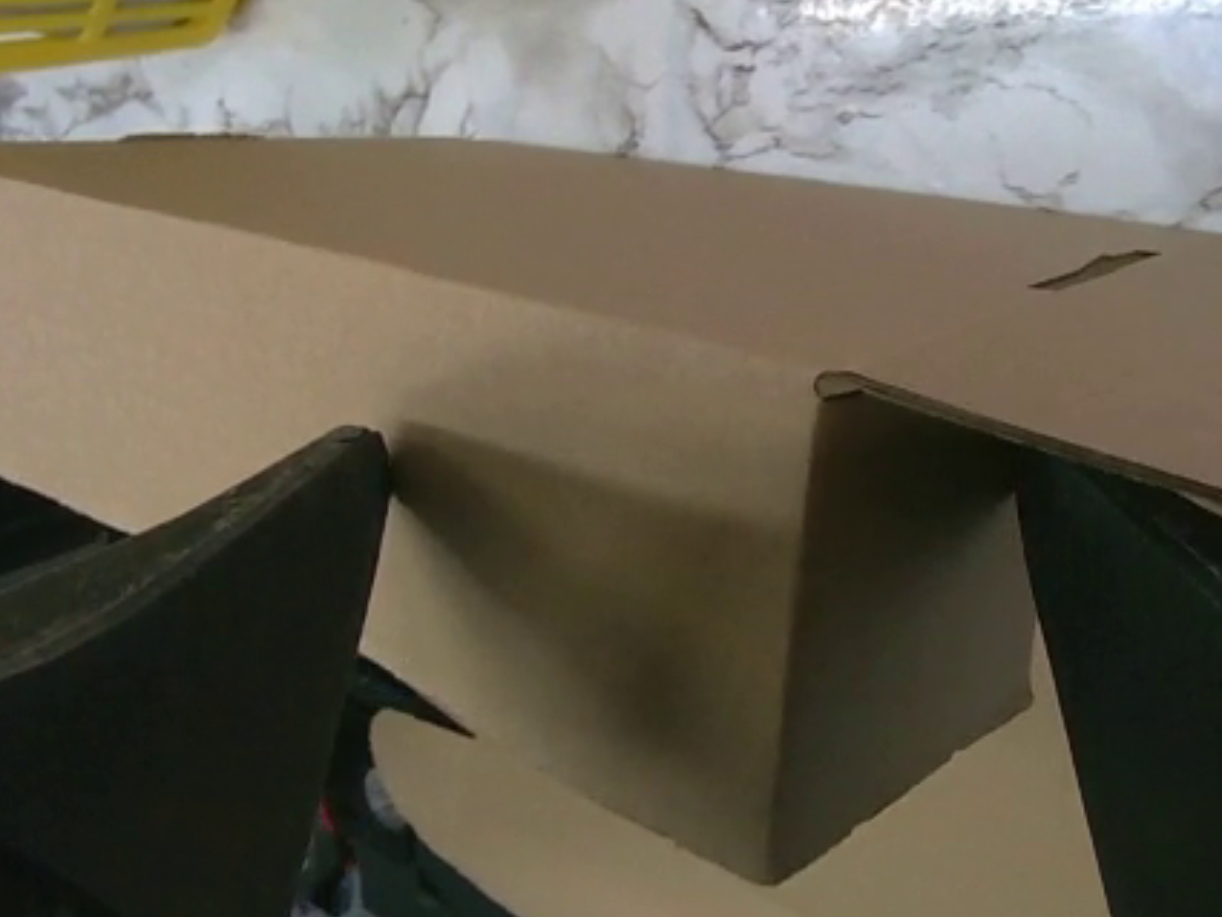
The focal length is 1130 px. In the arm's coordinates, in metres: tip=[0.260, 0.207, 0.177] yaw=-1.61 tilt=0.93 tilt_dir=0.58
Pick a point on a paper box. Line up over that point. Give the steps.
Paper box: pixel (700, 418)
Where the gripper would land: (697, 445)
Error right in the picture: about 0.018 m
Error up in the picture: about 0.011 m
Picture right, in the arm's axes = (cos(yaw), sin(yaw)) = (cos(-1.61), sin(-1.61)) = (-0.039, -0.999)
Picture up, in the arm's axes = (-sin(yaw), cos(yaw)) = (0.999, -0.039)
Move = error right * picture right + error up * picture up = 0.018 * (-0.039, -0.999) + 0.011 * (0.999, -0.039) = (0.010, -0.018) m
Goal = tip + move = (0.260, 0.207) + (0.010, -0.018) = (0.270, 0.189) m
Distance to move = sqrt(0.010^2 + (-0.018)^2) = 0.021 m
Lined up to begin with (within 0.02 m)? 0.021 >= 0.02, so no
